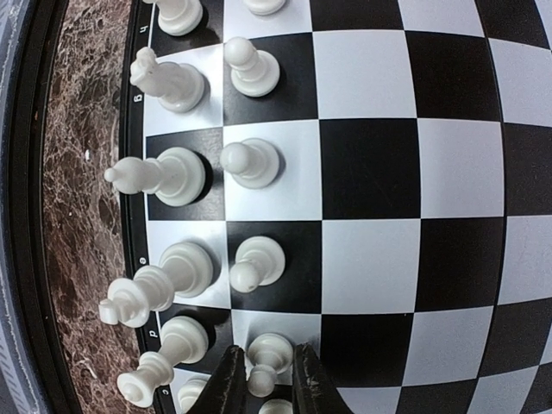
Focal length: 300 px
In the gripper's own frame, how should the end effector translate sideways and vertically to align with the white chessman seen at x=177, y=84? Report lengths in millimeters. 29 left; 86 up
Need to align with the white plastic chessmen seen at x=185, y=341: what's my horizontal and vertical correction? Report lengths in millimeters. 30 left; 4 up
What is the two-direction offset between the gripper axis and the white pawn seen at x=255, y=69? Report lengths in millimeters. 4 left; 89 up
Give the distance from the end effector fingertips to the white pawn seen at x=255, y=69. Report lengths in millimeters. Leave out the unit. 94
